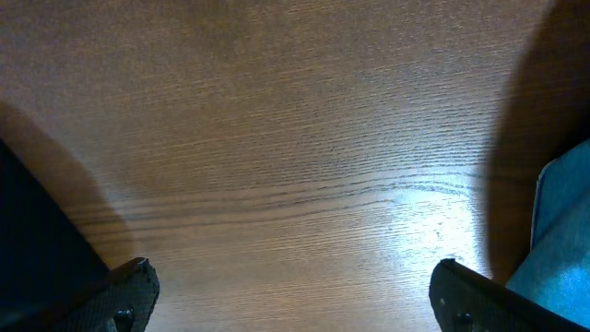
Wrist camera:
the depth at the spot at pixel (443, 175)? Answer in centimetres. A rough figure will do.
About 21 cm.

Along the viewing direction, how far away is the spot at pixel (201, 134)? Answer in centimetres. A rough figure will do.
About 20 cm.

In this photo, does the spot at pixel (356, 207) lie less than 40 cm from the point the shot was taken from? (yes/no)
Yes.

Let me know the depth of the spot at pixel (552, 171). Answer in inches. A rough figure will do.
About 8 in.

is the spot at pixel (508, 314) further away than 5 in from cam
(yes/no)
No.

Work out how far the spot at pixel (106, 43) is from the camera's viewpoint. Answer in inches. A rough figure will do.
About 7 in.

